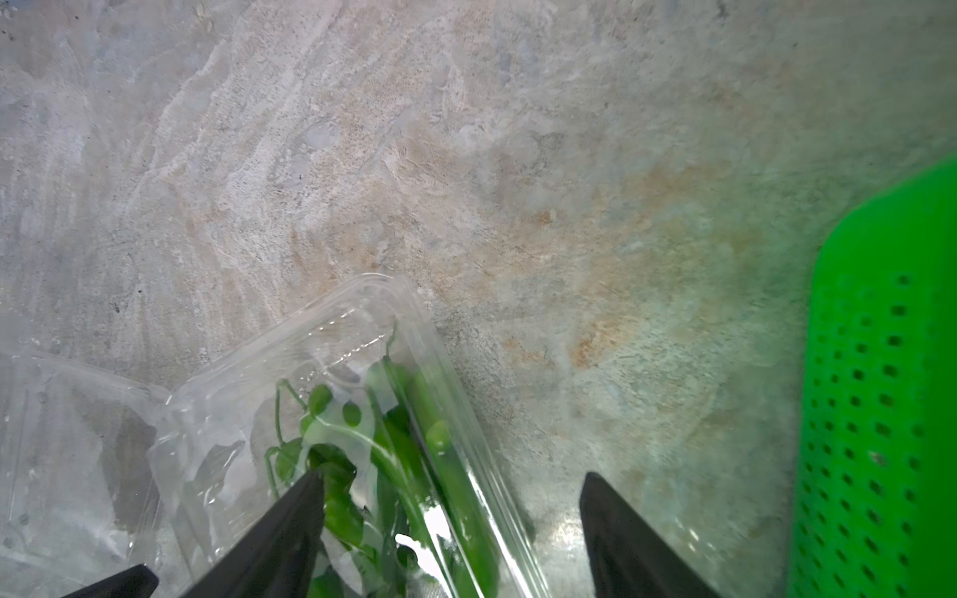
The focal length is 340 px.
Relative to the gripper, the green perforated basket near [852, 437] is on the right.
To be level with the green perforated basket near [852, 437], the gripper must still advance 0.7 inches.
